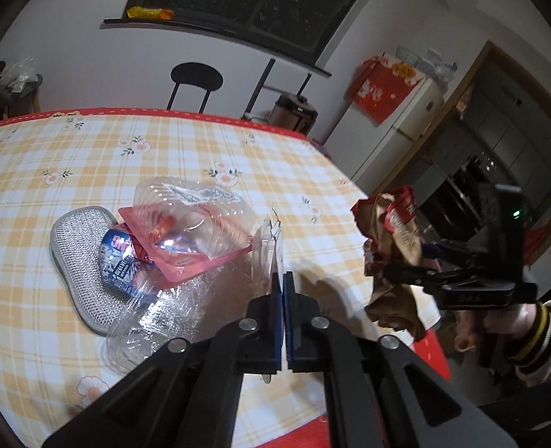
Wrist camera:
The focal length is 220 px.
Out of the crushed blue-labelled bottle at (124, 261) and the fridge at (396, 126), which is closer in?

crushed blue-labelled bottle

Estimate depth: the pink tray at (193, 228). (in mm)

213

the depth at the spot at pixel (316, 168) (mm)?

550

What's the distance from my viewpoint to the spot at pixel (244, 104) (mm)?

1375

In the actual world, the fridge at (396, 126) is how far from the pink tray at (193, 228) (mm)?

1631

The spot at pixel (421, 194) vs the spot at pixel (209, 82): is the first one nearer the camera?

nope

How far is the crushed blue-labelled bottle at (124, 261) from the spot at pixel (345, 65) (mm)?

1916

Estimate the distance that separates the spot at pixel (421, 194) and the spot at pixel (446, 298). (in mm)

3492

